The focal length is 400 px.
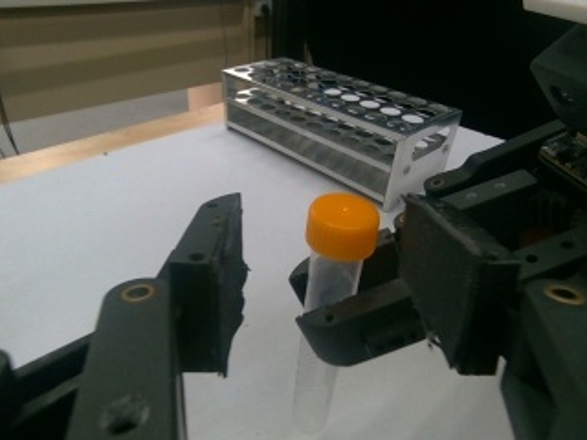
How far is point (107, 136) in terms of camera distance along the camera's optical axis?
0.510 metres

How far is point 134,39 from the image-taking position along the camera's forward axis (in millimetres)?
1455

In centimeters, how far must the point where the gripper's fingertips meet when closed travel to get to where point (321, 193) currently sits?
27.7

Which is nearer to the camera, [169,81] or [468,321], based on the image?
[468,321]

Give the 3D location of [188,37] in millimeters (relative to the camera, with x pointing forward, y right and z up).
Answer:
(1575, -422, 730)

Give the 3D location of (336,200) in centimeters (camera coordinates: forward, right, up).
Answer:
(12.2, 1.3, 0.6)

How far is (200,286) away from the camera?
2.93 inches

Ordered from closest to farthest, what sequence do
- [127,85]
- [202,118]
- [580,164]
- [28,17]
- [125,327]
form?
1. [125,327]
2. [580,164]
3. [202,118]
4. [28,17]
5. [127,85]

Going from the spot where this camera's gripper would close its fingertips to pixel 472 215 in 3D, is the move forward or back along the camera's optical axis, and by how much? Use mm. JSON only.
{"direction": "forward", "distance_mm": 37}

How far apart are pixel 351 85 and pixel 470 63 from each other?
30.01 inches

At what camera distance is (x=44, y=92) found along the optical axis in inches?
53.00

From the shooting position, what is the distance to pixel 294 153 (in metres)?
0.426

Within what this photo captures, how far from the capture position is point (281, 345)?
24.0 cm

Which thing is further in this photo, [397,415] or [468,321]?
[397,415]

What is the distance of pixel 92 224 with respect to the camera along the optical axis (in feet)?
1.066

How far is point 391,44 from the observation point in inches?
47.61

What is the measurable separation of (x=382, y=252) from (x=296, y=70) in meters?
0.366

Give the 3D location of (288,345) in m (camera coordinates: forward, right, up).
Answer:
(0.241, -0.003, -0.076)

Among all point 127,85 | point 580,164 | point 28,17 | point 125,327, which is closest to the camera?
point 125,327

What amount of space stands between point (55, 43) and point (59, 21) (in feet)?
0.233

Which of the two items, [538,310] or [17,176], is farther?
[17,176]

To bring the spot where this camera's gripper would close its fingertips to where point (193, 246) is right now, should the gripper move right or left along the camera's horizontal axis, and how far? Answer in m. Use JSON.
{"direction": "left", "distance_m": 0.027}

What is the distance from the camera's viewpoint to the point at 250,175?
1.340 ft

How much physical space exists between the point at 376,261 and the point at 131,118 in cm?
237.0

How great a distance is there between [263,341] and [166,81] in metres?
1.589

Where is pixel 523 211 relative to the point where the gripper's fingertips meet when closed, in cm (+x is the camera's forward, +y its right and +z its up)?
(3.7, 7.9, 0.5)

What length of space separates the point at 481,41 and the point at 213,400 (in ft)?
3.524
